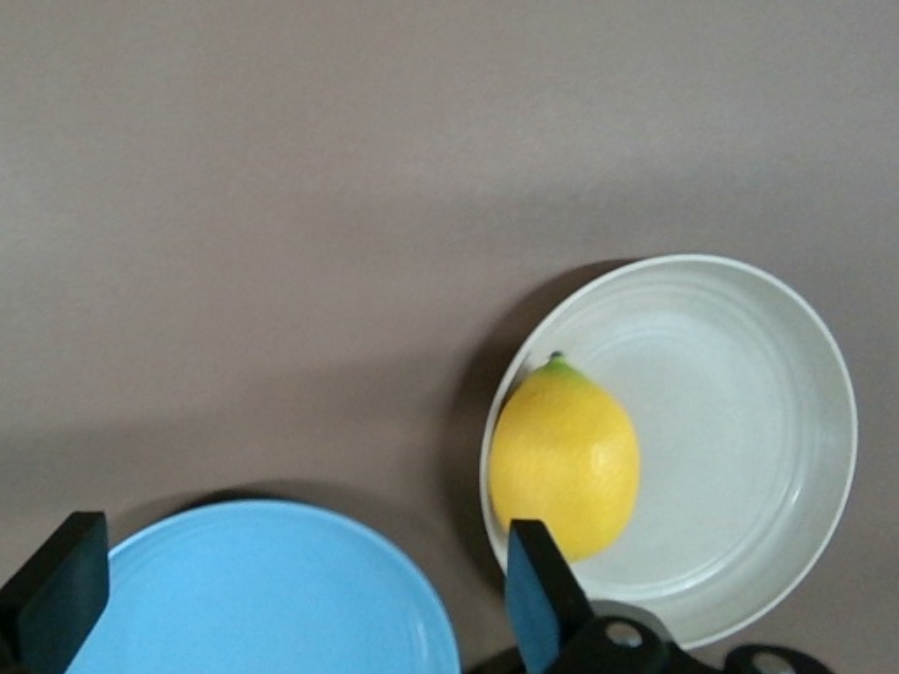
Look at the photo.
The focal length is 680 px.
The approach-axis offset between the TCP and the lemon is 11.5 cm.
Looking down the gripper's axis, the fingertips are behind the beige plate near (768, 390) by 18.5 cm.
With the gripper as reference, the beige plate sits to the right.
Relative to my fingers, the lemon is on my right.
